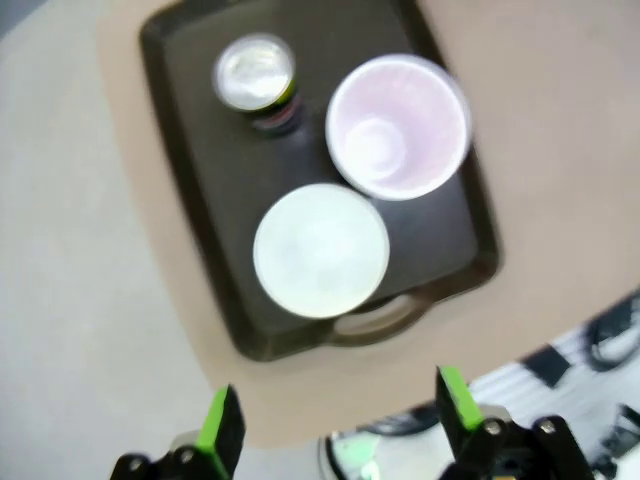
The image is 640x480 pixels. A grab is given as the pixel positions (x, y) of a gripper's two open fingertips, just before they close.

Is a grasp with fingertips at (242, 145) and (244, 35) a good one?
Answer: Yes

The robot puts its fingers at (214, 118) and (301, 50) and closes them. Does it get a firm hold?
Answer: Yes

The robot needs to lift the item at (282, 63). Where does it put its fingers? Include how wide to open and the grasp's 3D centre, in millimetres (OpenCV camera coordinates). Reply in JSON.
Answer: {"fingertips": [[218, 109], [305, 65]], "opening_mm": 73, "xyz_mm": [-43, -119, 252]}

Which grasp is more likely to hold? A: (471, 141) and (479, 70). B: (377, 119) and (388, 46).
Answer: B

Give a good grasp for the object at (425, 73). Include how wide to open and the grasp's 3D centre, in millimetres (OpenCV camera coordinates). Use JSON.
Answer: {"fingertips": [[375, 214], [376, 162]], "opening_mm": 40, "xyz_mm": [42, -43, 270]}

